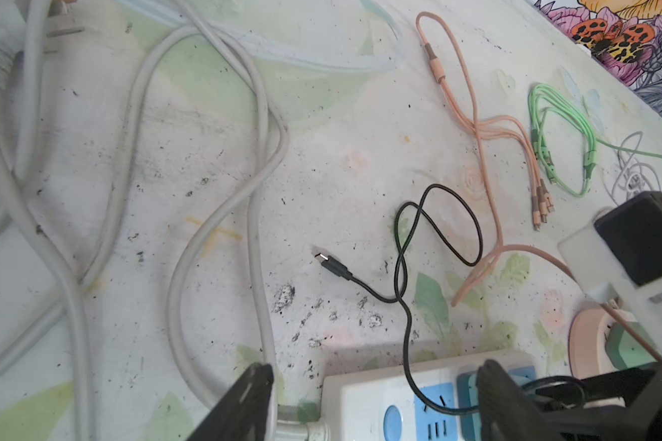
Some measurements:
**Question:** Based on the hand-eye camera, up or down to aim at the white power strip?
**Answer:** down

**Question:** if the hand moves 3 inches straight ahead, does it still fall short of the white power strip
Yes or no?
**Answer:** no

